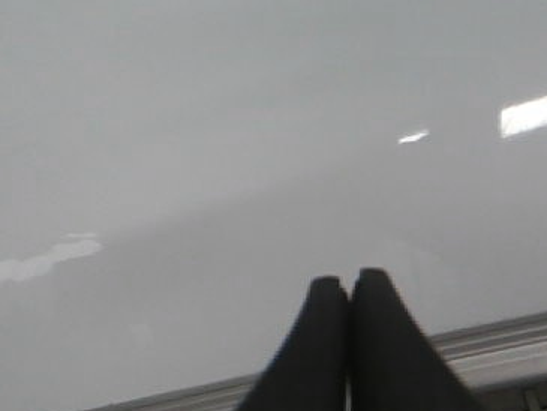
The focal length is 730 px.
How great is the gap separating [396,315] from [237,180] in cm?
15.4

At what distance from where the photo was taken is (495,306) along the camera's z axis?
236mm

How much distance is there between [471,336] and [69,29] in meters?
0.17

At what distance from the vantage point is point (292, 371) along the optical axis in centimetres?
8.6

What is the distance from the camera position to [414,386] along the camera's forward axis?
82 mm

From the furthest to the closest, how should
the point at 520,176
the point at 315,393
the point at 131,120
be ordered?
the point at 131,120
the point at 520,176
the point at 315,393

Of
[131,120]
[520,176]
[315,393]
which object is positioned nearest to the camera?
[315,393]

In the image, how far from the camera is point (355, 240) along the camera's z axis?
24.3 centimetres

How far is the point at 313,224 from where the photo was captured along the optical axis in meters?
0.24

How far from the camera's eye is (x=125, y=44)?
0.811ft

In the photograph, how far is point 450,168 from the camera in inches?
9.13

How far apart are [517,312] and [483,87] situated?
0.240 feet

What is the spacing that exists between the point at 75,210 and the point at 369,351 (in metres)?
0.19

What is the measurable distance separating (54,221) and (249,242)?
0.223 feet

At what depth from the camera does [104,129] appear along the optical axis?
25.4cm

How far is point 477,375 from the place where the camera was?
0.784 ft

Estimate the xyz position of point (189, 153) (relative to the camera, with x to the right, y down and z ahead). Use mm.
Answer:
(-28, -17, 249)

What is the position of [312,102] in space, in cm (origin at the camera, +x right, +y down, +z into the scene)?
(1.2, -3.3, 23.7)

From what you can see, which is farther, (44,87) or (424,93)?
(44,87)

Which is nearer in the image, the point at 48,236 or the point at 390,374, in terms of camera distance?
the point at 390,374

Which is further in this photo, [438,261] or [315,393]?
[438,261]

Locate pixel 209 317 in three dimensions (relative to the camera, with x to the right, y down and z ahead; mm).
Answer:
(-21, 37, 258)
